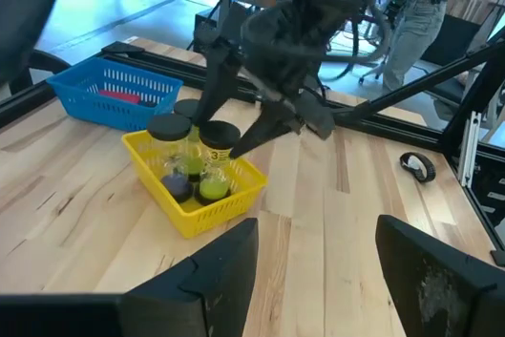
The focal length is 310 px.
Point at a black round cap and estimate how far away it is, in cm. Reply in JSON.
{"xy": [169, 127], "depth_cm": 32.5}
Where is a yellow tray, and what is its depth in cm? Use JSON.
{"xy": [194, 218], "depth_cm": 31.7}
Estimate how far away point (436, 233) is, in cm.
46.0
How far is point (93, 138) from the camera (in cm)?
43.5
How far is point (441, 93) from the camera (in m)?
2.257
